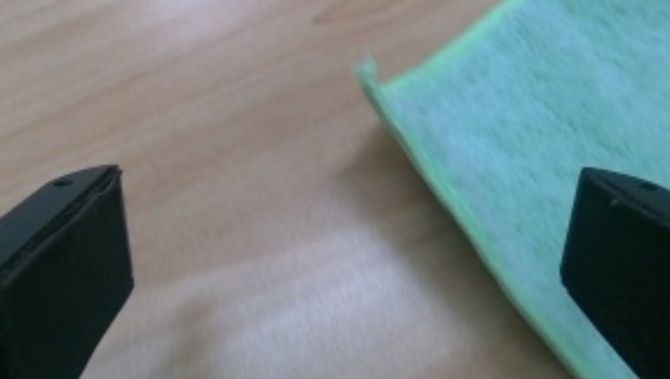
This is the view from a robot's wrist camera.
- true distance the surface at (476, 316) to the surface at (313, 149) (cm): 6.4
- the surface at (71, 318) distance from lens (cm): 7.5
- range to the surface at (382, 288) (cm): 13.0
